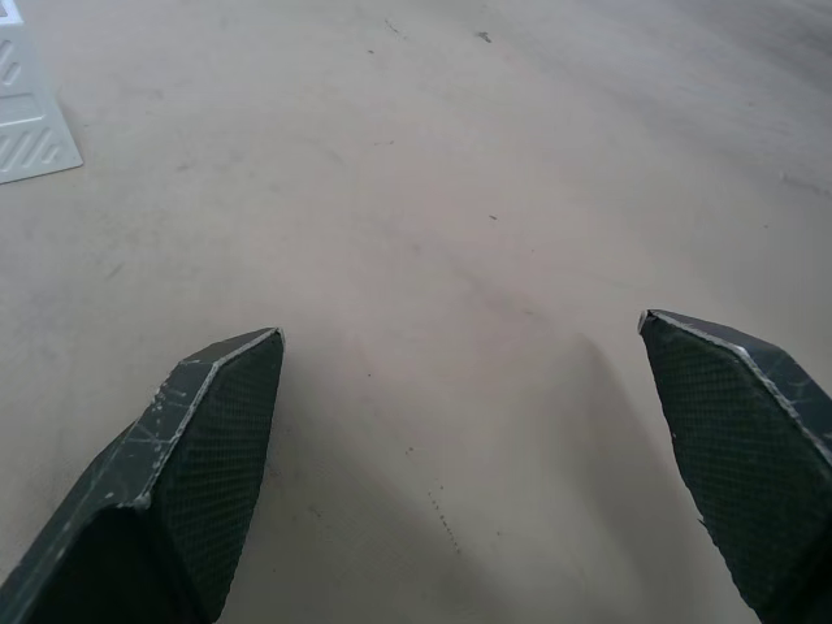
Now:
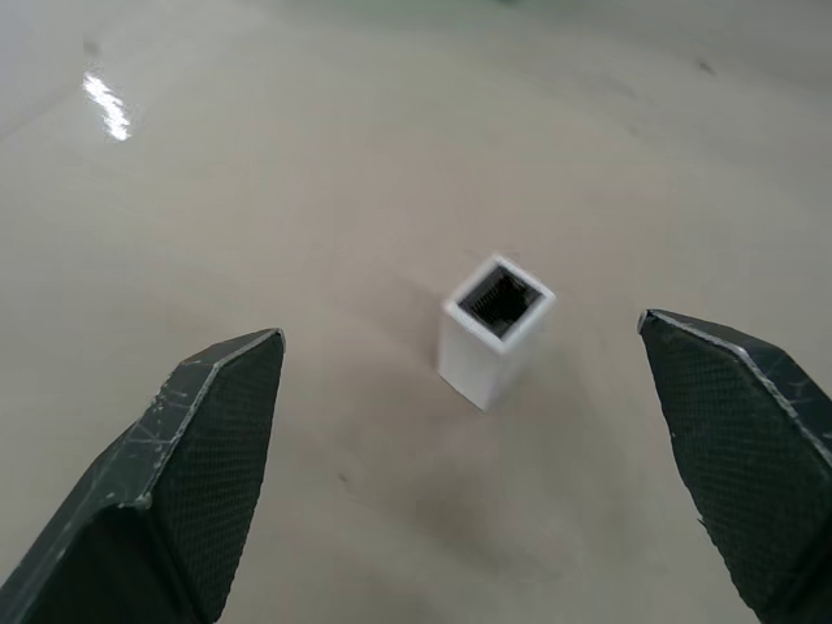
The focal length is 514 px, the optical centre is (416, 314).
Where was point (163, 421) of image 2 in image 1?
on the gripper
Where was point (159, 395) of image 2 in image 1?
on the gripper
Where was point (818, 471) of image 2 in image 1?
on the gripper
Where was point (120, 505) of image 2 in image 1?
on the gripper
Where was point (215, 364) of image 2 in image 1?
on the gripper
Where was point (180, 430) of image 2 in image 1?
on the gripper
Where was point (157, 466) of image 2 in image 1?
on the gripper
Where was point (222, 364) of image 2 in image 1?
on the gripper
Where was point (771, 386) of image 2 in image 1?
on the gripper
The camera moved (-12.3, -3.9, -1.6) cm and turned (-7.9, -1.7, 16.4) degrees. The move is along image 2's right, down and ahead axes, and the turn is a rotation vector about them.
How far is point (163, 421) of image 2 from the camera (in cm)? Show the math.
Same point in image 1: it moves with the camera, so can't triangulate
Depth by eye ≈ 6.4 cm
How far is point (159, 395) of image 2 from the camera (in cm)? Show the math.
Same point in image 1: it moves with the camera, so can't triangulate
Depth by eye ≈ 6.8 cm
